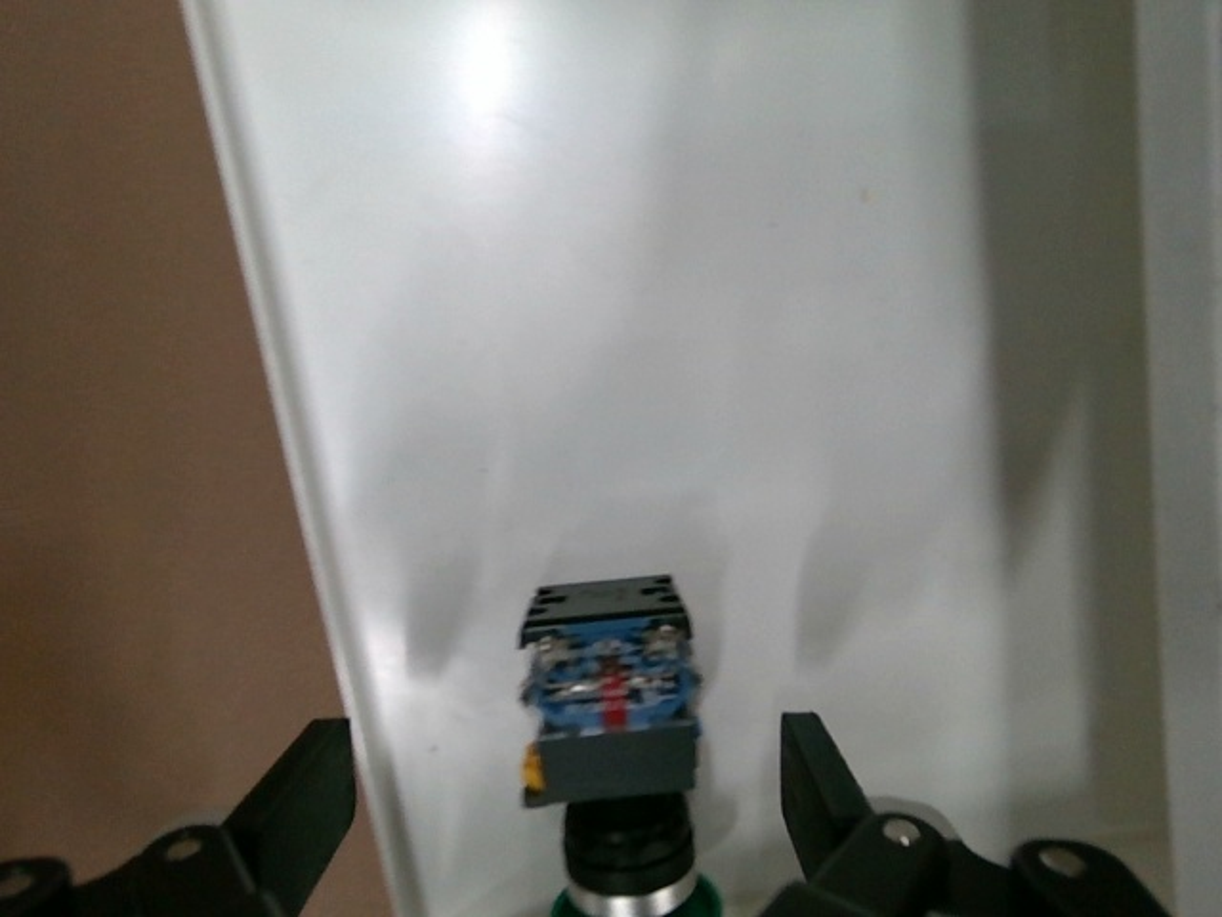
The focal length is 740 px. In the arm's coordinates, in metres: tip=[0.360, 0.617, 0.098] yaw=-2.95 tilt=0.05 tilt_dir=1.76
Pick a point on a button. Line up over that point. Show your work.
Button: pixel (608, 700)
Going straight down, the gripper lands at: (566, 730)
Gap right in the image ≈ 0.010 m
Gap up in the image ≈ 0.009 m
Image right, in the arm's axes = (cos(yaw), sin(yaw)) = (cos(-2.95), sin(-2.95)) = (-0.982, -0.190)
Image up, in the arm's axes = (-sin(yaw), cos(yaw)) = (0.190, -0.982)
Move = gap right · image right + gap up · image up = 0.010 · (-0.982, -0.190) + 0.009 · (0.190, -0.982) = (-0.008, -0.011) m
Goal = tip + move = (0.360, 0.617) + (-0.008, -0.011) = (0.352, 0.606) m
Distance to move = √((-0.008)² + (-0.011)²) = 0.014 m
Already lined up (within 0.02 m)? 0.014 < 0.02, so yes
